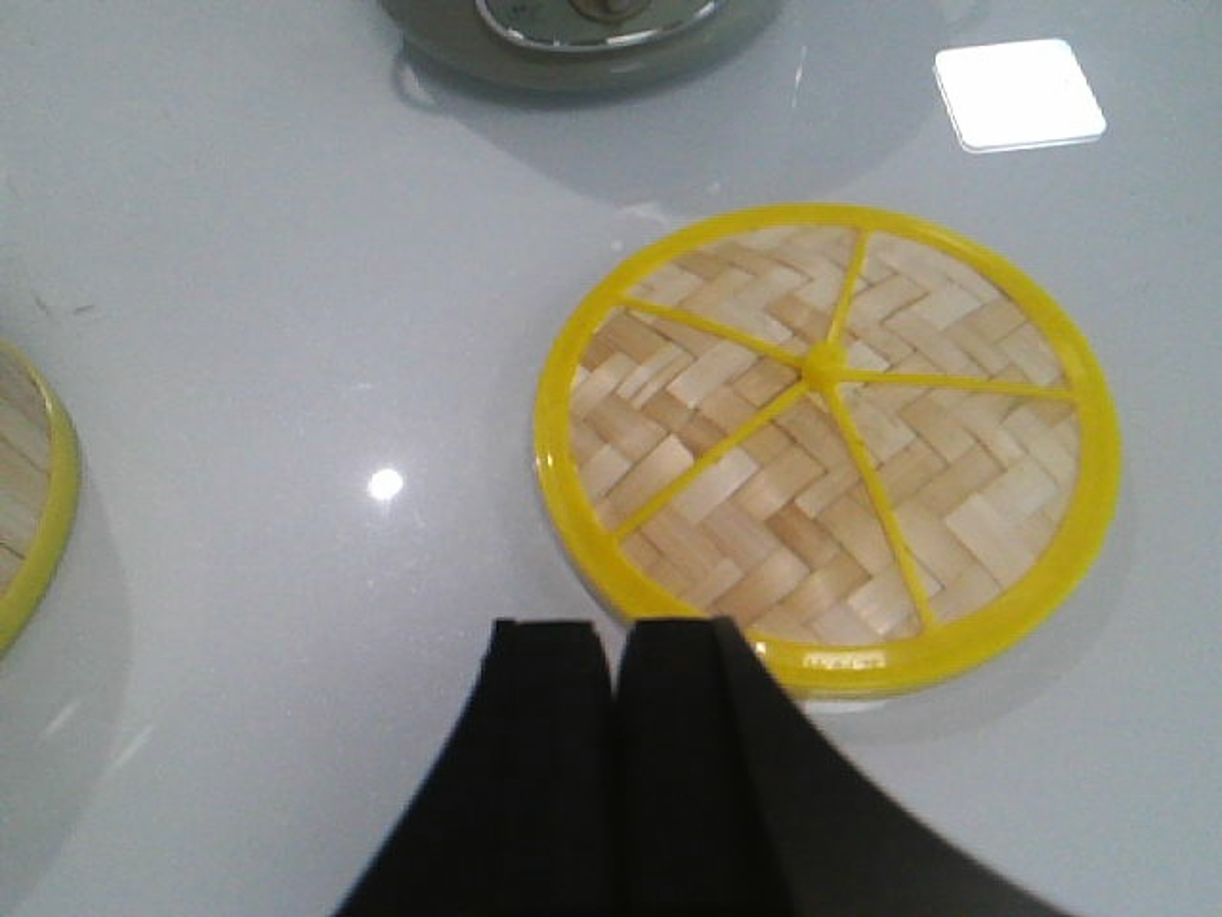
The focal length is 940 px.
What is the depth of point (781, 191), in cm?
45.6
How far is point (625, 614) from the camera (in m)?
0.334
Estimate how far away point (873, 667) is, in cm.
31.5
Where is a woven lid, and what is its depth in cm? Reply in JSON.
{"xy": [825, 428], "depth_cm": 34.2}
